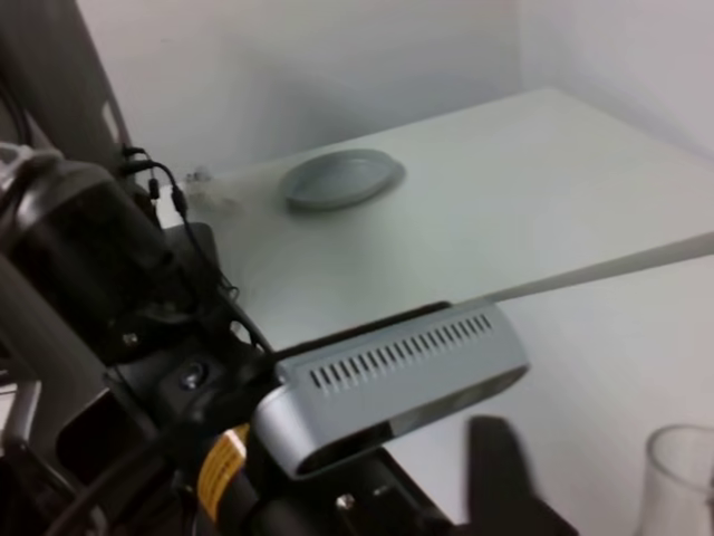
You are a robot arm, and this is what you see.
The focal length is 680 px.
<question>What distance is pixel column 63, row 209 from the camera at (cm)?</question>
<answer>approx. 27.2 centimeters</answer>
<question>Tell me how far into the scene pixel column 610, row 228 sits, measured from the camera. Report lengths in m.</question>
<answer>approx. 0.732 meters</answer>
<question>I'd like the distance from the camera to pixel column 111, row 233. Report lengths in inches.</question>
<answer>approx. 10.9 inches</answer>
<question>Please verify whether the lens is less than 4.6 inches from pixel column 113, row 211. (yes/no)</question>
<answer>no</answer>
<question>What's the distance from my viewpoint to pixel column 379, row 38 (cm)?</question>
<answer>approx. 117.7 centimeters</answer>
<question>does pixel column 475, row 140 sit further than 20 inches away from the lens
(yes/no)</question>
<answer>yes</answer>
